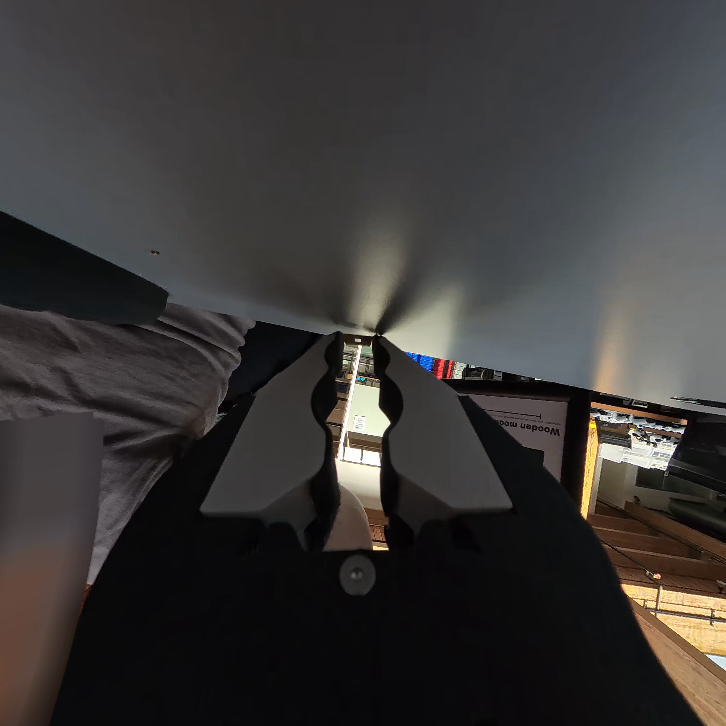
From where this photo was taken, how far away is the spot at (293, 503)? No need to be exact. Maybe 3 inches.
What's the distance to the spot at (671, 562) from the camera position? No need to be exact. That's 187 inches.
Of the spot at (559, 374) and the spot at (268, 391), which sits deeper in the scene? I think the spot at (559, 374).
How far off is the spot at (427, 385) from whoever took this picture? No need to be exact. Around 4 inches.
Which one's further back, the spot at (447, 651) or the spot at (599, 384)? My answer is the spot at (599, 384).
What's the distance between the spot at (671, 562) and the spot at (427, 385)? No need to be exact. roughly 290 inches
